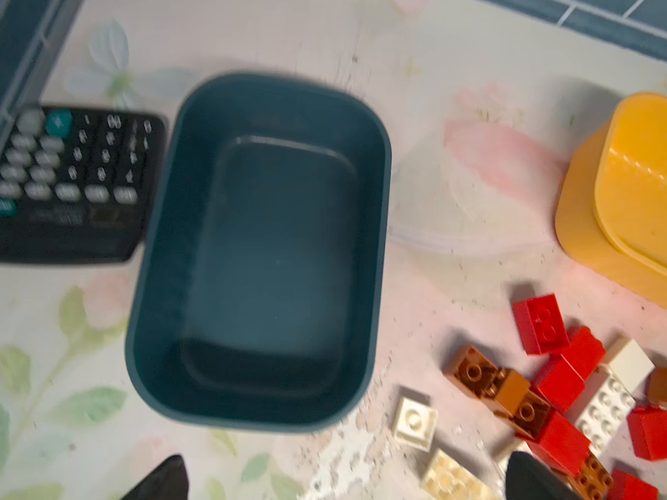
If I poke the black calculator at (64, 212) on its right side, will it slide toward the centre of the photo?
no

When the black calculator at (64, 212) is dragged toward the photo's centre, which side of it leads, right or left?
right

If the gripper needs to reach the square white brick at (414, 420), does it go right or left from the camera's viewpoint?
right

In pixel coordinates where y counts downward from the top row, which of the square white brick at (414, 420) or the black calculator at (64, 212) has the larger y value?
the square white brick

